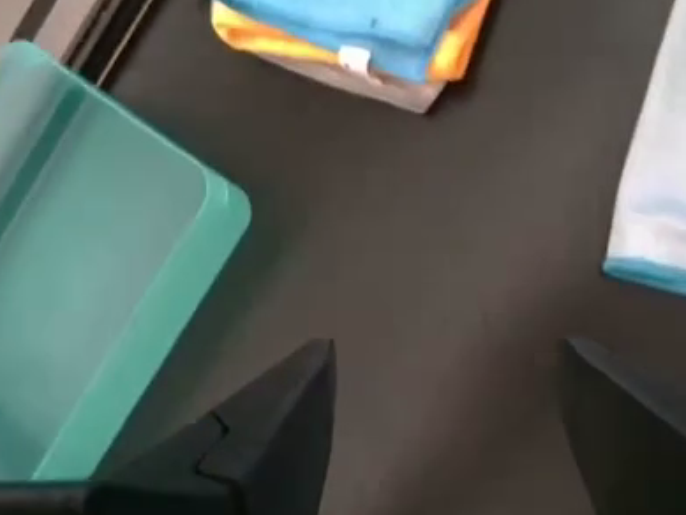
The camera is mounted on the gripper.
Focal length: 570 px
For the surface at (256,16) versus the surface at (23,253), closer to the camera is the surface at (256,16).
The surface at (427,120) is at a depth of 35.7 cm.
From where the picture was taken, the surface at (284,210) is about 38.4 cm away.
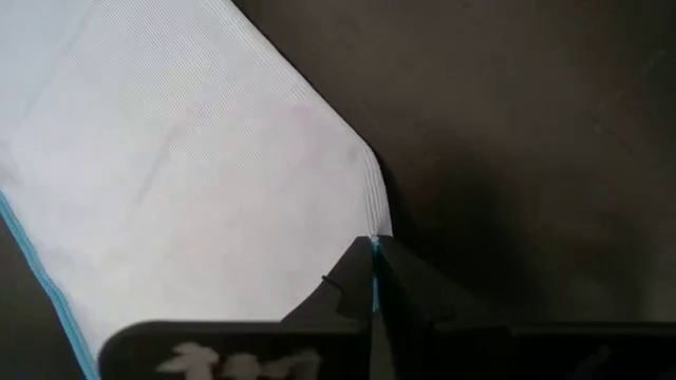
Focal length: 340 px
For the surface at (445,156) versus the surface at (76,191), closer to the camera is the surface at (445,156).
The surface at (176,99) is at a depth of 16.1 cm.
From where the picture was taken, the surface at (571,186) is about 11.0 cm away.
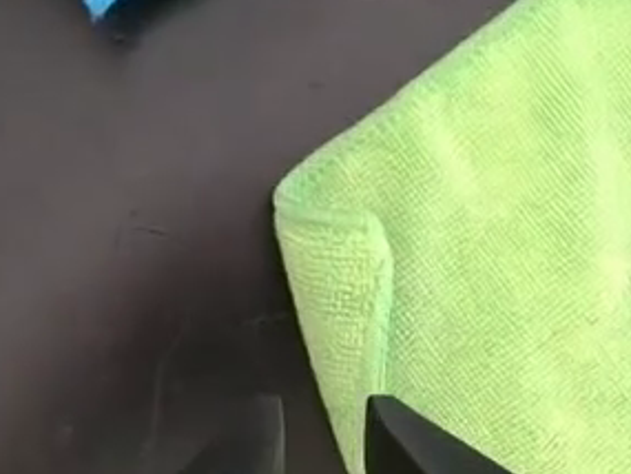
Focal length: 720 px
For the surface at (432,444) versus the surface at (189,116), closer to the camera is the surface at (432,444).
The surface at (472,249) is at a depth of 20.2 cm.
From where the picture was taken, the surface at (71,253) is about 18.4 cm away.
